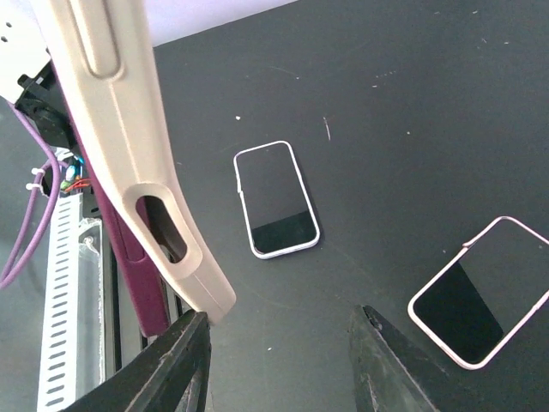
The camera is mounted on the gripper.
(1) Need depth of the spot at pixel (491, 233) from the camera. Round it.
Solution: 13 inches from the camera.
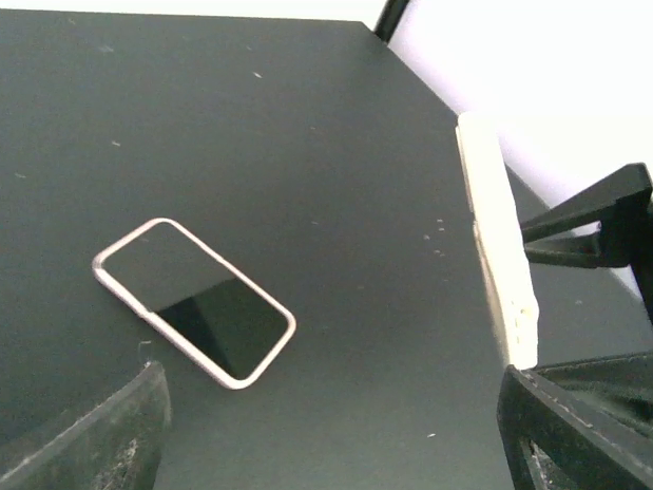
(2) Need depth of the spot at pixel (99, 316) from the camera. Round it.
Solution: 12 inches from the camera.
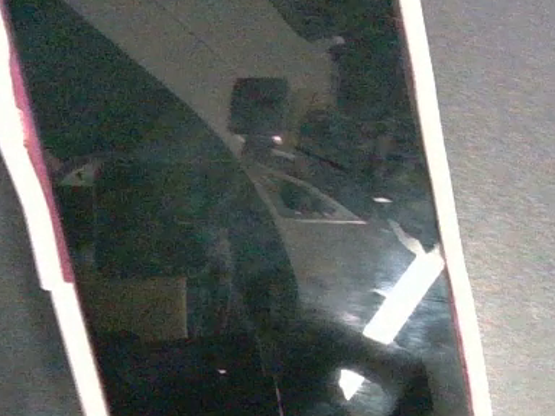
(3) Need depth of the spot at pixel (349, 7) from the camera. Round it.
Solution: 5 inches from the camera.
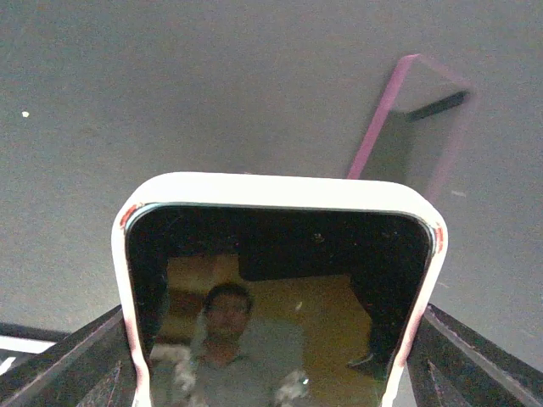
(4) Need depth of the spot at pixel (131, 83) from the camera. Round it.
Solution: 10 inches from the camera.
